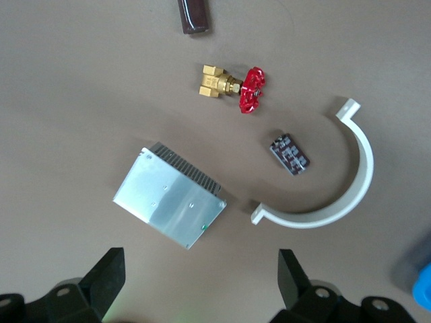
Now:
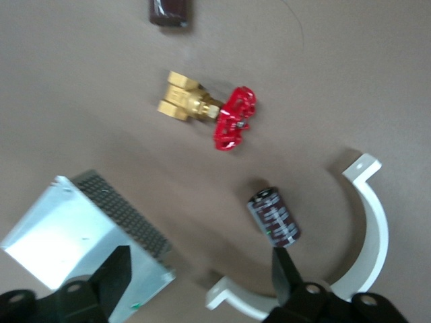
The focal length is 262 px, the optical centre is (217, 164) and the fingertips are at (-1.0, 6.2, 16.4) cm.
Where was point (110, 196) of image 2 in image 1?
[175, 158]
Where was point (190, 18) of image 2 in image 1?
[210, 24]
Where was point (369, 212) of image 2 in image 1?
[358, 140]
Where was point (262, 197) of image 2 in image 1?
[279, 141]
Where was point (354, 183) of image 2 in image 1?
[342, 121]
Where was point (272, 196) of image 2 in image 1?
[285, 139]
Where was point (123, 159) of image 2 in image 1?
[179, 131]
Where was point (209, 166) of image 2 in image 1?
[239, 126]
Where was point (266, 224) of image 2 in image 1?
[284, 159]
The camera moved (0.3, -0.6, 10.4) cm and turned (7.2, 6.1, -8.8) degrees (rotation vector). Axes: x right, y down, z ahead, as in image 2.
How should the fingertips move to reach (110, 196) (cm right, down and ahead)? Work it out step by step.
In image 1: (175, 158)
Lens distortion: small
Corrected for the turn = (175, 158) rotated by (-7.2, -6.1, 8.8) degrees = (145, 182)
Parallax in x = 145 − 110 = 35 px
Pixels from centre = 145 − 217 = -72 px
Depth = (focal length × move right − pixels from centre × move ahead) ÷ parallax = (262 × 0.3 − (-72) × 10.4) ÷ 35 = (78.6 − (-748.8)) ÷ 35 = 827.4 ÷ 35 = 23.6 cm
Right of the camera = (x − centre x) × depth ÷ focal length = (110 − 217) × 23.6 ÷ 262 = -9.6 cm
Down from the camera = (y − centre y) × depth ÷ focal length = (196 − 164) × 23.6 ÷ 262 = 2.9 cm
Offset = (right, down, depth) − fingertips = (-9.6, 2.9, 23.6) − (-1.0, 6.2, 16.4) = (-8.6, -3.3, 7.2) cm
Between the fingers? no
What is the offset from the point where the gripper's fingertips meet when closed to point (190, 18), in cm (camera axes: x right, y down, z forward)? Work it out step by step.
In image 1: (210, 24)
Lens distortion: small
Corrected for the turn = (210, 24) rotated by (-7.2, -6.1, 8.8) degrees = (201, 62)
Parallax in y = 62 − 18 = 44 px
Pixels from centre = 62 − 164 = -102 px
Depth = (focal length × move down − pixels from centre × move ahead) ÷ parallax = (262 × (-0.6) − (-102) × 10.4) ÷ 44 = (-157.2 − (-1060.8)) ÷ 44 = 903.6 ÷ 44 = 20.5 cm
Right of the camera = (x − centre x) × depth ÷ focal length = (190 − 217) × 20.5 ÷ 262 = -2.1 cm
Down from the camera = (y − centre y) × depth ÷ focal length = (18 − 164) × 20.5 ÷ 262 = -11.4 cm
Offset = (right, down, depth) − fingertips = (-2.1, -11.4, 20.5) − (-1.0, 6.2, 16.4) = (-1.1, -17.6, 4.1) cm
Between the fingers? no
